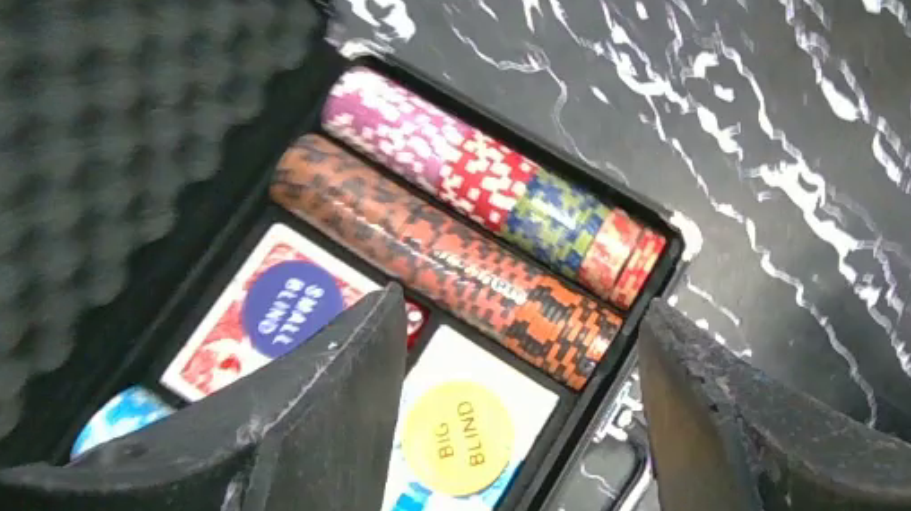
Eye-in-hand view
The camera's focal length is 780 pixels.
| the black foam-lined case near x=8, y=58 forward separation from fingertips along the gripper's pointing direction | 11.9 cm |
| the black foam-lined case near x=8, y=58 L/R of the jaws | left |
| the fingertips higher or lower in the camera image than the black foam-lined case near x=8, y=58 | lower |
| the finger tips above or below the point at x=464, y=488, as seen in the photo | above |
